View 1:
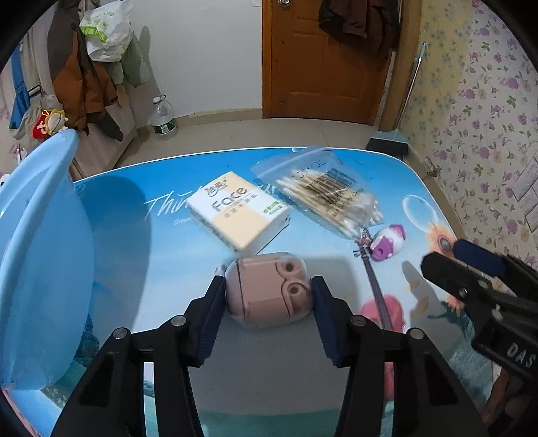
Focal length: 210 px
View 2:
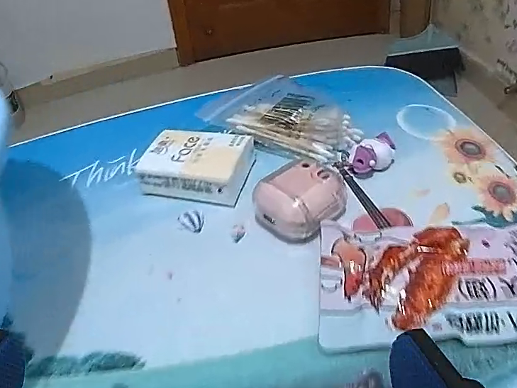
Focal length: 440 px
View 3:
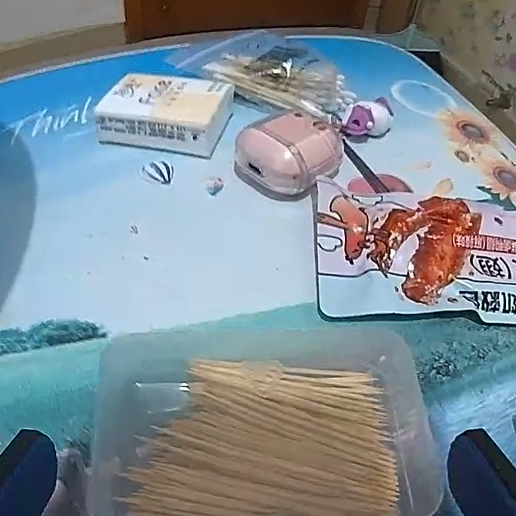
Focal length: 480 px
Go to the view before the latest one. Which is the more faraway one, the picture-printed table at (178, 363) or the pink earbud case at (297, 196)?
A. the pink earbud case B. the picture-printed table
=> A
